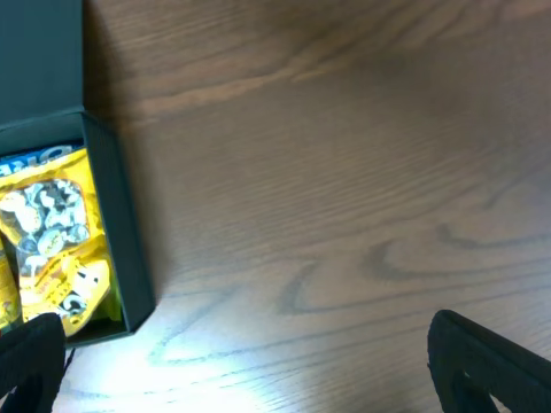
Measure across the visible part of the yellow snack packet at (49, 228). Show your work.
Physical span: about 13.9 cm
Endpoints: (29, 168), (83, 324)
Apparent span = sqrt((83 - 29)^2 + (324 - 168)^2) = 165 px
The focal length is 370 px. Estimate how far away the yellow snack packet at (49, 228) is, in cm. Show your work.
Depth = focal length * physical span / apparent span = 370 * 13.9 / 165 = 31.2 cm
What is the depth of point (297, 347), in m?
0.368
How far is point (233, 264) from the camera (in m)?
0.370
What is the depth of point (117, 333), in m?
0.290
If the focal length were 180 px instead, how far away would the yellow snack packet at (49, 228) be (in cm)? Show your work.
Depth = focal length * physical span / apparent span = 180 * 13.9 / 165 = 15.2 cm
